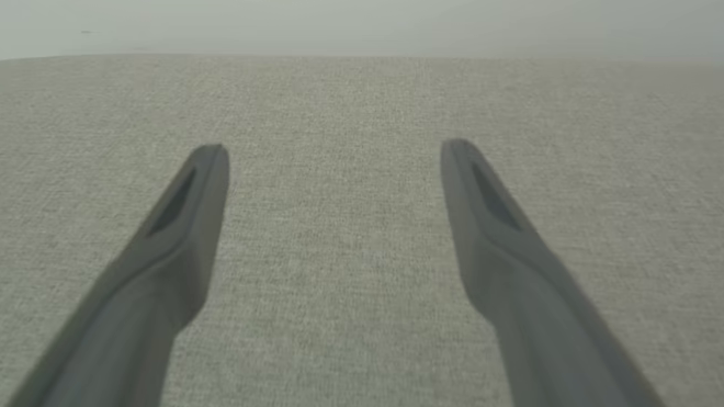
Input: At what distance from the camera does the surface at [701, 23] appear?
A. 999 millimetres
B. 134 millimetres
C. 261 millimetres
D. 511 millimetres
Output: D. 511 millimetres
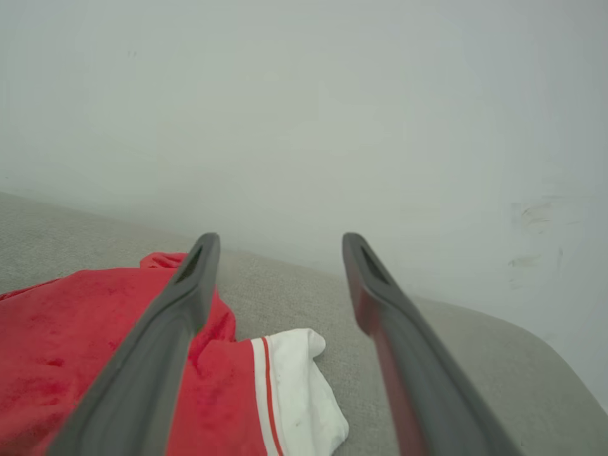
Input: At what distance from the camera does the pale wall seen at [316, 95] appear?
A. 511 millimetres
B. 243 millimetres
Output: A. 511 millimetres
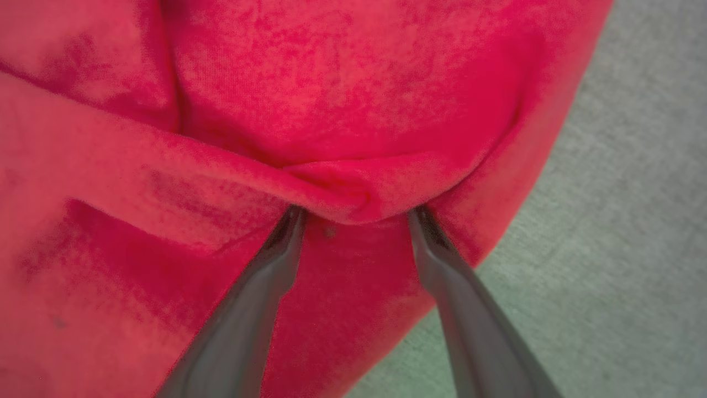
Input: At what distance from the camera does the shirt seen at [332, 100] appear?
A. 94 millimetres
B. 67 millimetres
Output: A. 94 millimetres
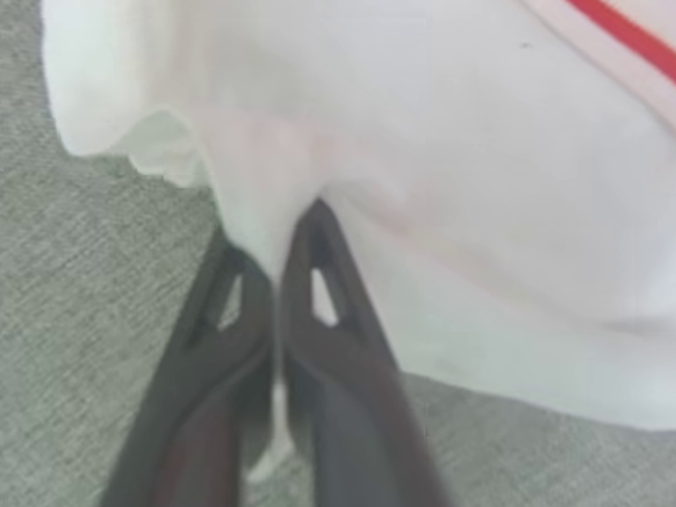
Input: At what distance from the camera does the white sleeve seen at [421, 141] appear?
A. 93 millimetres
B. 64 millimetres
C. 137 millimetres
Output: C. 137 millimetres
